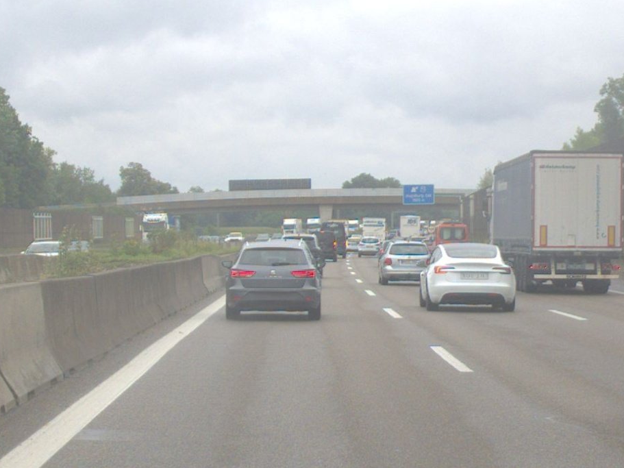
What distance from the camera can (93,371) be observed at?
78.2 feet

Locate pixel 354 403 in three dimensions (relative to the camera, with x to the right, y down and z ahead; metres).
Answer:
(0.36, 1.45, 20.27)

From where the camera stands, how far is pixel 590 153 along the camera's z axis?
63.8 m

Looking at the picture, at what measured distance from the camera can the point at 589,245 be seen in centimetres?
6388

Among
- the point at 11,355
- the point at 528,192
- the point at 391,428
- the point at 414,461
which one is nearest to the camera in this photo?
the point at 414,461

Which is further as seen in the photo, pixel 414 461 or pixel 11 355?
pixel 11 355

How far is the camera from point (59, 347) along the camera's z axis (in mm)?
22820

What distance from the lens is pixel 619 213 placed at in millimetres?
63786

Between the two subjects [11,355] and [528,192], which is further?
[528,192]

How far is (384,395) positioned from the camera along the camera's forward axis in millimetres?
21314

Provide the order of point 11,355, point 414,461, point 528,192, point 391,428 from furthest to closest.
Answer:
point 528,192 > point 11,355 > point 391,428 > point 414,461

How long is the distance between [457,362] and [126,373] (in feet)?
14.5

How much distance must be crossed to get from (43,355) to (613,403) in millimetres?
5176

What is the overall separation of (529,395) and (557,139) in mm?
42555

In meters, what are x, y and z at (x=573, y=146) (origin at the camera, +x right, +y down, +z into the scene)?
(7.12, -2.35, 63.89)

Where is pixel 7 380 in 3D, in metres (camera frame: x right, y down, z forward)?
(-2.44, 1.16, 18.78)

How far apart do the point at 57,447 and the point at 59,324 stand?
7.39 m

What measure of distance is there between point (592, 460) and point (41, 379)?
6.72 m

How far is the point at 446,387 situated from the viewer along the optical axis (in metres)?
22.5

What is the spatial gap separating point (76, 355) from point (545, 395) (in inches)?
198

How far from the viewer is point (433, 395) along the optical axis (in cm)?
2136

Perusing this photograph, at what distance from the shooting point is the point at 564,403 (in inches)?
808
